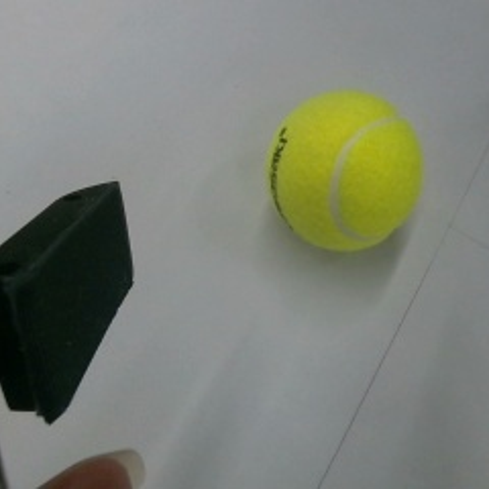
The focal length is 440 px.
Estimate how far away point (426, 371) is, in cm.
19.2
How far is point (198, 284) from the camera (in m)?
0.198
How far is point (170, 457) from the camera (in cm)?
16.8
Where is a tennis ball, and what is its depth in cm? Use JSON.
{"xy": [343, 155], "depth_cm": 16.0}
